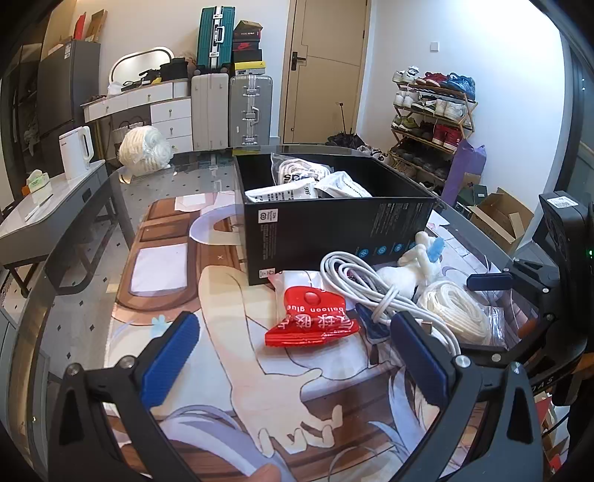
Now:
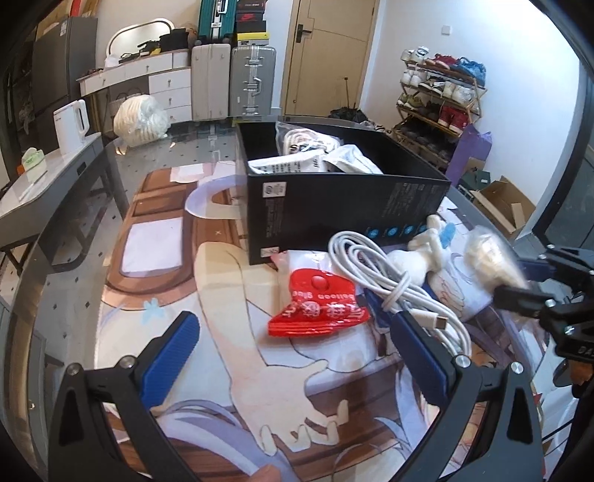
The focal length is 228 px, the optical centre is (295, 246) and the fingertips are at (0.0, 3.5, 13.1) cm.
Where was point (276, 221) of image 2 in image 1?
[271, 244]
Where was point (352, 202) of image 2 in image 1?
[340, 224]
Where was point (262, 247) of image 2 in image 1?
[260, 269]
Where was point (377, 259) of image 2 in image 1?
[367, 275]
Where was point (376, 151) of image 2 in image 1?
[366, 176]
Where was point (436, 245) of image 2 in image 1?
[423, 259]
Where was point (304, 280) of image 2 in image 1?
[297, 296]
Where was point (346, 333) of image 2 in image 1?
[339, 344]
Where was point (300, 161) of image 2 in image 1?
[293, 190]
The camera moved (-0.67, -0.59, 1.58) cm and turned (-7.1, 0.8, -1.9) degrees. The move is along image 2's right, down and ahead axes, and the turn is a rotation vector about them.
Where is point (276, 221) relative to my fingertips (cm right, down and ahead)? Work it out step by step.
In image 1: (271, 244)
Lens distortion: small
With the camera's turn undone = (271, 244) rotated by (7.1, -0.8, 1.9) degrees = (268, 215)
Shift in x = 268 − 276 = -8 px, too small to triangulate
Estimated depth ≈ 14.5 cm
Right of the camera = (x − centre x) × depth ÷ focal length = (276 − 295) × 14.5 ÷ 228 = -1.2 cm
Down from the camera = (y − centre y) × depth ÷ focal length = (221 − 246) × 14.5 ÷ 228 = -1.6 cm
From the fingertips = (right, down, depth) − fingertips = (-1.2, -1.6, 14.5) − (0.0, 3.5, 13.1) = (-1.2, -5.1, 1.4) cm
Would the fingertips close on that exact spot? no
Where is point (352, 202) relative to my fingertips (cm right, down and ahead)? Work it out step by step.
In image 1: (340, 224)
Lens distortion: too large to triangulate
Estimated depth ≈ 15.1 cm
Right of the camera ≈ 3.9 cm
Down from the camera ≈ -3.1 cm
From the fingertips = (right, down, depth) − fingertips = (3.9, -3.1, 15.1) − (0.0, 3.5, 13.1) = (3.9, -6.6, 2.0) cm
Would the fingertips close on that exact spot? no
